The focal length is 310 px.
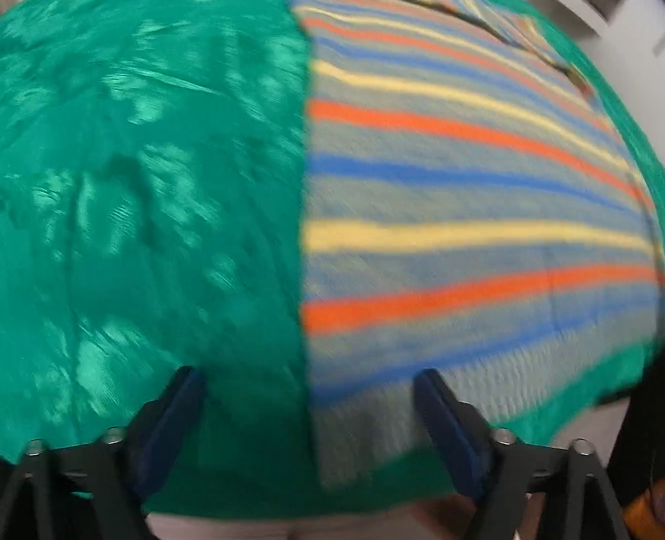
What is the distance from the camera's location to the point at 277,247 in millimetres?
102

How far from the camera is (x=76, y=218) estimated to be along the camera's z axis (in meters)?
0.090

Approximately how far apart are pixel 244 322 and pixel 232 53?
0.457 feet

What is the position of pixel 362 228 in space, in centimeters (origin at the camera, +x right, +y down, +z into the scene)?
(1.1, -1.5, 11.1)

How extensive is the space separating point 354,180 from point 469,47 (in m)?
0.184

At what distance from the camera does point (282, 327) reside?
9.9cm

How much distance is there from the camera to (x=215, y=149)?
10.9 cm

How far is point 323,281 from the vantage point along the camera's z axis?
10.4cm

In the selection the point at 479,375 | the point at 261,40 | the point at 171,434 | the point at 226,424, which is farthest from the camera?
the point at 261,40

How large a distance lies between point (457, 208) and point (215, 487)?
146 mm

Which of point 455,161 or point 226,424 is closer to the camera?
point 226,424

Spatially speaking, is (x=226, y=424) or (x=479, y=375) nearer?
(x=226, y=424)

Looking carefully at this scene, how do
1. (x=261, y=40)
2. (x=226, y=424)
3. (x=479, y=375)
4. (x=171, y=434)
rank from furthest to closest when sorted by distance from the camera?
1. (x=261, y=40)
2. (x=479, y=375)
3. (x=226, y=424)
4. (x=171, y=434)

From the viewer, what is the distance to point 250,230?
102mm

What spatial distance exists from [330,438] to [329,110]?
13.2 cm

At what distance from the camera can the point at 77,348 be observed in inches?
3.11

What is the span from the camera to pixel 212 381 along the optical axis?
0.299 feet

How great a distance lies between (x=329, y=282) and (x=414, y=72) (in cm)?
13.1

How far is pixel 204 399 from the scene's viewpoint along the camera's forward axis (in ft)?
0.295

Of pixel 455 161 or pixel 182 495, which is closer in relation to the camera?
pixel 182 495

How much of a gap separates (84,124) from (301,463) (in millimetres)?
177

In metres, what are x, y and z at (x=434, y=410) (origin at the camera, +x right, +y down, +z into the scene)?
(0.034, 0.044, 0.088)

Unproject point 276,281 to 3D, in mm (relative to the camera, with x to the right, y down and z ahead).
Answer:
(-18, 4, 100)
